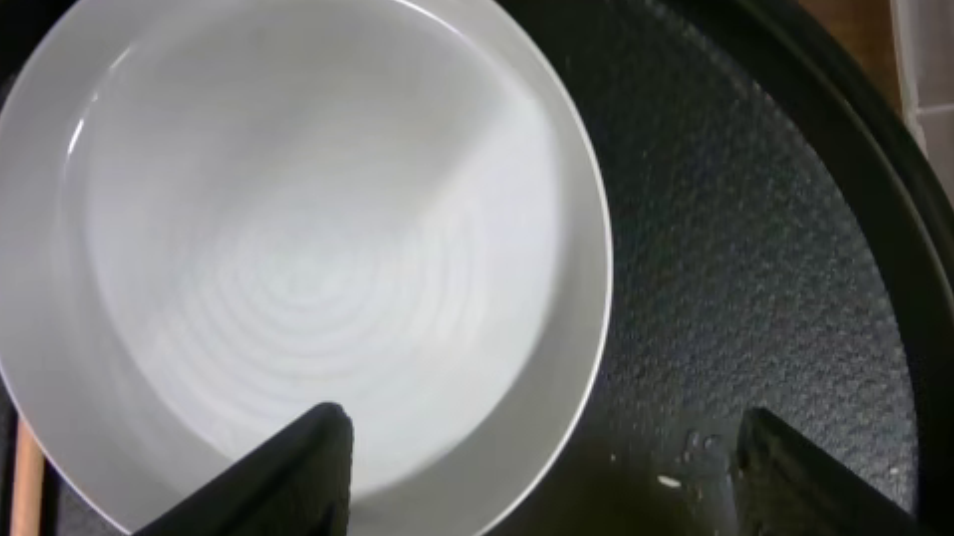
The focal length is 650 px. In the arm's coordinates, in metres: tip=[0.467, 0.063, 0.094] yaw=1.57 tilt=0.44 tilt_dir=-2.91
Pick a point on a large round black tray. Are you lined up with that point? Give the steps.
Large round black tray: pixel (793, 256)
Where the gripper would land: (571, 330)
Offset right in the image: about 0.061 m
Offset up in the image: about 0.019 m
Image right, in the arm's axes = (cos(yaw), sin(yaw)) = (cos(1.57), sin(1.57)) = (0.001, 1.000)
Image up, in the arm's axes = (-sin(yaw), cos(yaw)) = (-1.000, 0.001)
Move = offset right * image right + offset up * image up = 0.061 * (0.001, 1.000) + 0.019 * (-1.000, 0.001) = (-0.019, 0.061) m
Target = tip + move = (0.467, 0.063) + (-0.019, 0.061) = (0.448, 0.124) m
Length of the move = sqrt((-0.019)^2 + 0.061^2) = 0.064 m
Lined up (within 0.02 m)? 0.064 >= 0.02, so no
